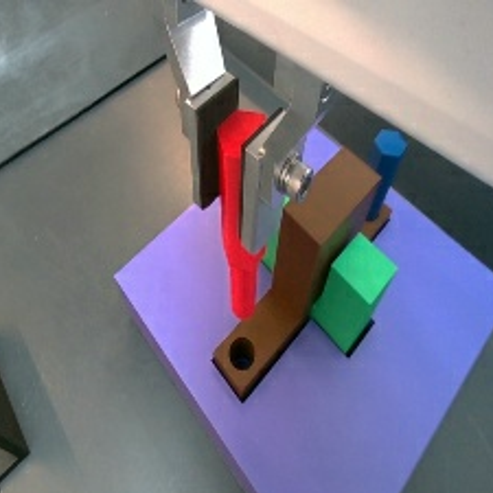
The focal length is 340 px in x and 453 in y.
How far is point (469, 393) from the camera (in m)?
0.288
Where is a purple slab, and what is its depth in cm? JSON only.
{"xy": [327, 445], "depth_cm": 22.5}
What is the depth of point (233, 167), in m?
0.134
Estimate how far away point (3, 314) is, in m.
0.334
